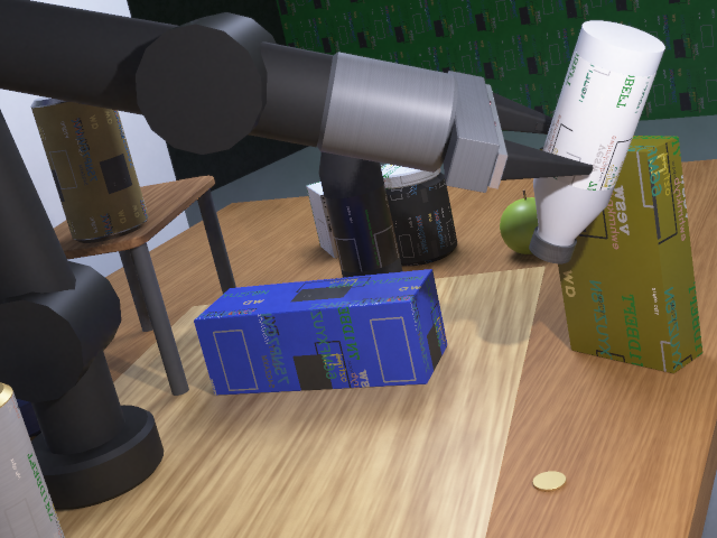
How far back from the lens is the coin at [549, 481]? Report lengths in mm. 613 mm
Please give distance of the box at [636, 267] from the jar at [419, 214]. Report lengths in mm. 372 mm
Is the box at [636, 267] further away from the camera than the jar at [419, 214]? No
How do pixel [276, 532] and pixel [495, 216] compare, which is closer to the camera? Pixel [276, 532]
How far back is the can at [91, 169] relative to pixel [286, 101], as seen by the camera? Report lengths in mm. 208 mm
